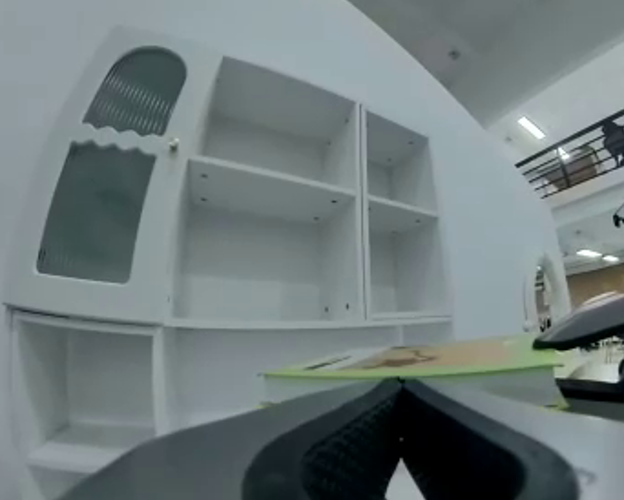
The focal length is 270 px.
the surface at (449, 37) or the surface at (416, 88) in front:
the surface at (416, 88)
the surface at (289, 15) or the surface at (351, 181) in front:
the surface at (351, 181)
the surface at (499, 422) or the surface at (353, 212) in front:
the surface at (499, 422)
